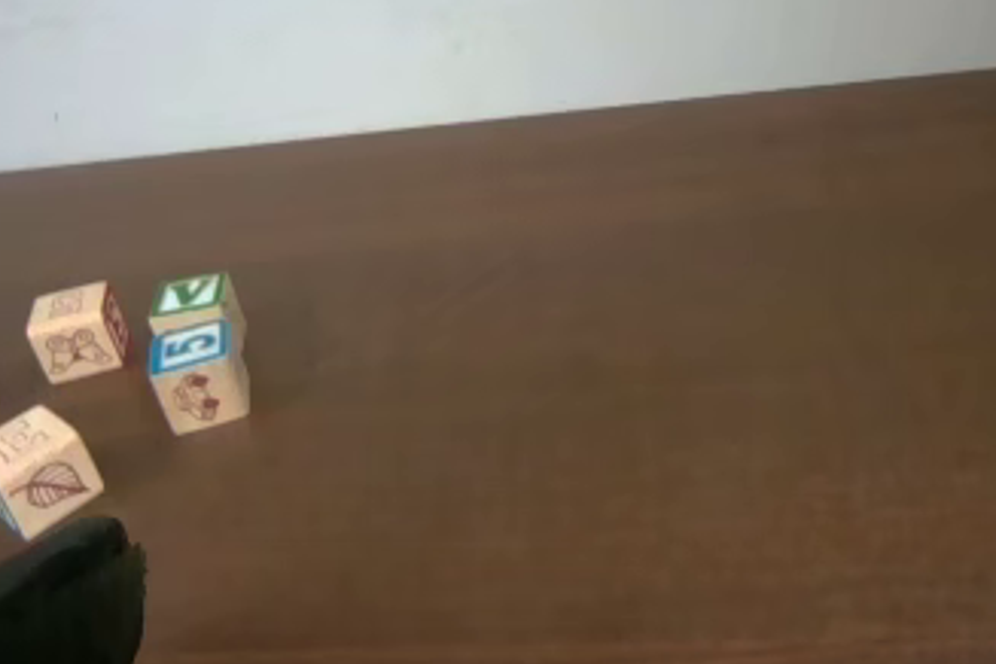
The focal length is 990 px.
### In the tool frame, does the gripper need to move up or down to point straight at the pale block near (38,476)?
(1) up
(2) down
(2)

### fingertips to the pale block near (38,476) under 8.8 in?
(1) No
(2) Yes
(1)

